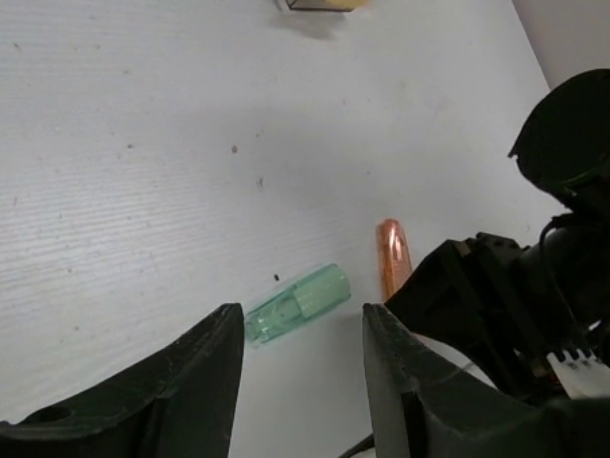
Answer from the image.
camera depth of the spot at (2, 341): 23 centimetres
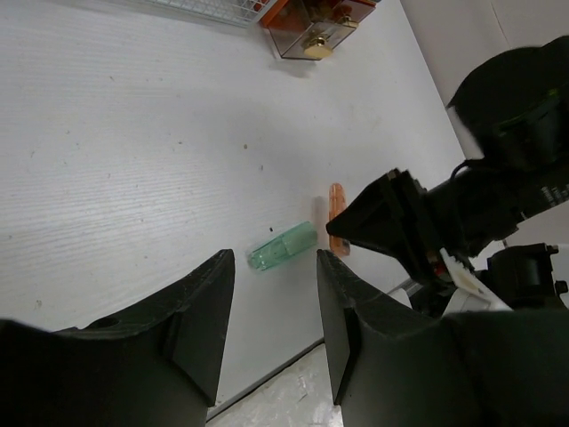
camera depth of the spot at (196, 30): 36 centimetres
